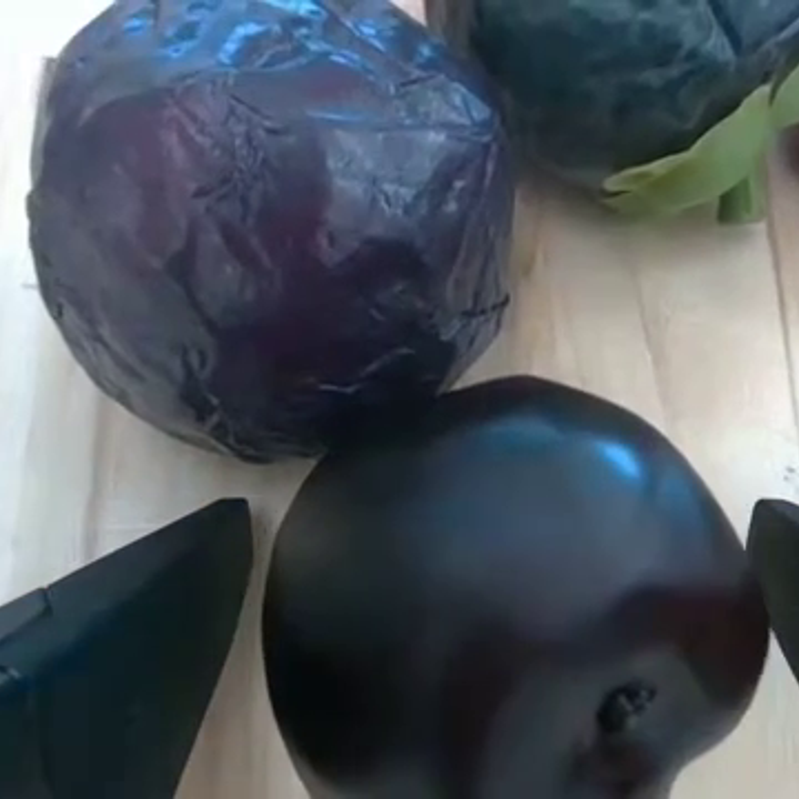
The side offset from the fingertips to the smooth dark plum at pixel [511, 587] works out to 0.4 centimetres left.
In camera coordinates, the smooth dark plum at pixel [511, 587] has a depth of 7.4 centimetres.
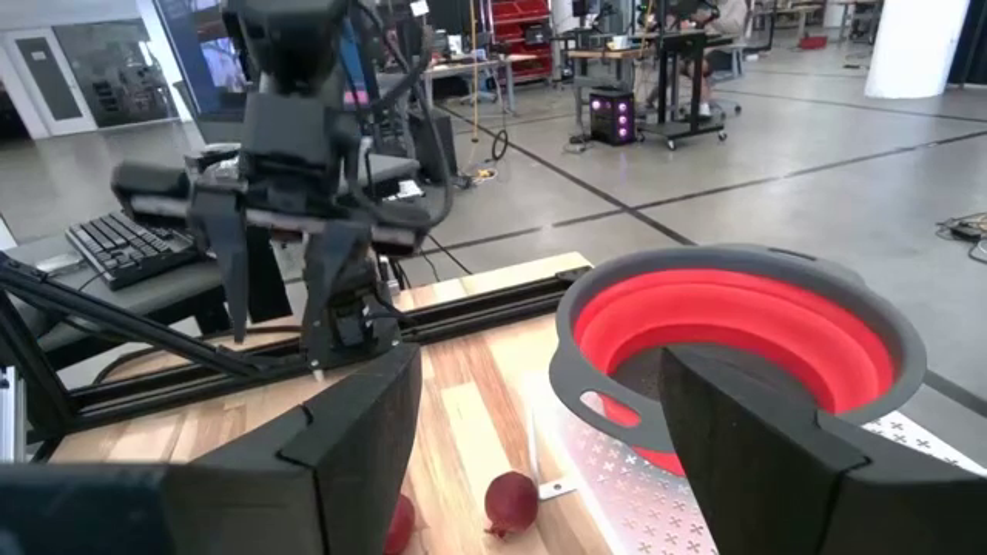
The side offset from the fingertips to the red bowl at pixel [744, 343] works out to 18.0 centimetres right.
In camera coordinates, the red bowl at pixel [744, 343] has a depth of 37.8 centimetres.
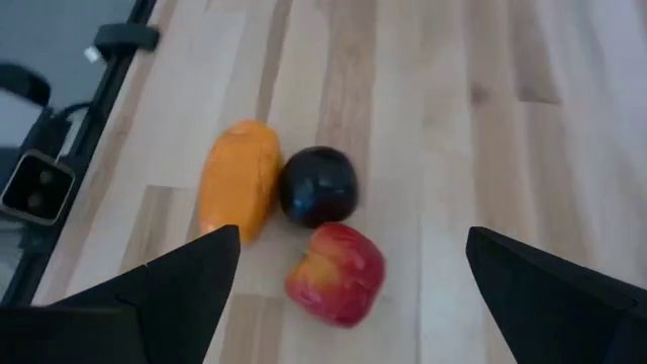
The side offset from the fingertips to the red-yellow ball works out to 0.4 centimetres left.
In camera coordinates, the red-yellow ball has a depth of 19.3 centimetres.
